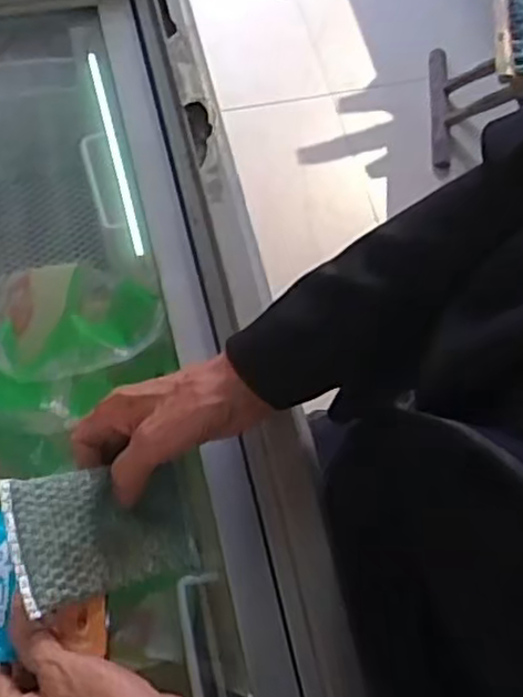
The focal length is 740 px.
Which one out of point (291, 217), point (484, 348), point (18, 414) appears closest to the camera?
point (484, 348)

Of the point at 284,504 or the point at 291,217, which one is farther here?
the point at 291,217

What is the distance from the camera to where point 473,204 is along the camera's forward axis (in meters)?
0.43

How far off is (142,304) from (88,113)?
32.0 cm

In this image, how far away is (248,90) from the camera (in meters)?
1.72

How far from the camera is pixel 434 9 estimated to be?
6.873 feet

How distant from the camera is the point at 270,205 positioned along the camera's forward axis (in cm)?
170.2

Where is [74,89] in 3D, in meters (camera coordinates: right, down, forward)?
(-0.215, -0.298, 0.821)

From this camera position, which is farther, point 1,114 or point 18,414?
point 1,114

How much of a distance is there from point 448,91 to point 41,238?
123.7cm

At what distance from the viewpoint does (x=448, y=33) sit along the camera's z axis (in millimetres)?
2102

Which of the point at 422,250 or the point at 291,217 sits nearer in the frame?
the point at 422,250

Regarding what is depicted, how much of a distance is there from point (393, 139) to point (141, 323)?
50.34 inches

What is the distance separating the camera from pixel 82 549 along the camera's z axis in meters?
0.47

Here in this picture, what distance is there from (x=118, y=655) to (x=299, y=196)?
4.332ft

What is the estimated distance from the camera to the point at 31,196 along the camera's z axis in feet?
2.74

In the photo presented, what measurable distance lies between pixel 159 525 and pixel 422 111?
149.1 cm

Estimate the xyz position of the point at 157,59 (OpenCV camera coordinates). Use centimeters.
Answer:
(-9.7, -26.8, 67.5)

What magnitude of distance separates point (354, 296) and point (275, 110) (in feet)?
4.56

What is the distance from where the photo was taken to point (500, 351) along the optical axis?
0.981ft

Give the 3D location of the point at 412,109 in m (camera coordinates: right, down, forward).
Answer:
(0.340, -0.555, 1.774)

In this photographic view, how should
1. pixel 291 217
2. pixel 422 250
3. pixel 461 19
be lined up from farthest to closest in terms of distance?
pixel 461 19 → pixel 291 217 → pixel 422 250

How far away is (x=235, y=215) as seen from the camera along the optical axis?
61.3 centimetres
